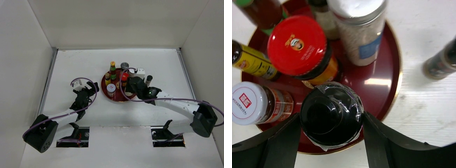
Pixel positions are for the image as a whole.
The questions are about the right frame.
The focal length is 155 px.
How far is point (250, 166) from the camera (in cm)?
6.3
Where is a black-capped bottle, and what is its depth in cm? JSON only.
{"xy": [331, 108], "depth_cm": 12.0}
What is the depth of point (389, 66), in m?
0.273
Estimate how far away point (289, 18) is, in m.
0.167
